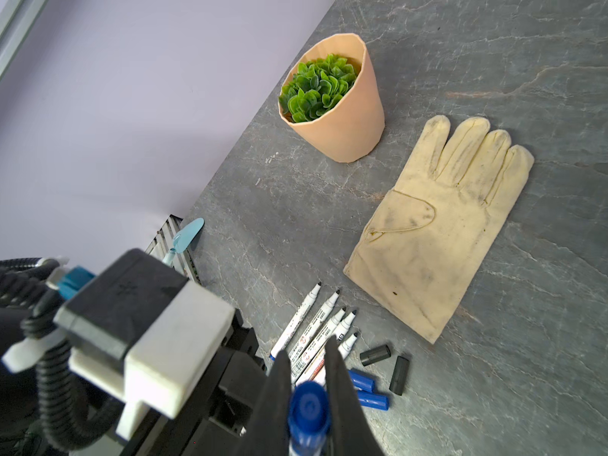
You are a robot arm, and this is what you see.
Operator: Which of point (528, 317) and point (96, 361) is at the greater distance from the camera? Tell me briefly.
Robot: Of point (528, 317) and point (96, 361), the camera is farther from point (528, 317).
Operator: Distance of point (68, 319) from camera < 5cm? (yes/no)
Robot: No.
Operator: How far does point (209, 345) lie from the point of view of this shot? (in cm) Tell me briefly.
Robot: From the viewpoint of this photo, point (209, 345) is 8.7cm away.
Operator: Find the real distance, not the image one, between point (164, 252) and point (437, 417). (in cm) Tell me briefly.
Robot: The distance of point (164, 252) from point (437, 417) is about 64.7cm.
Operator: I want to know how far point (96, 361) is from point (60, 72). (in cm) Tell me briefly.
Robot: Point (60, 72) lies at a distance from point (96, 361) of about 59.6cm.
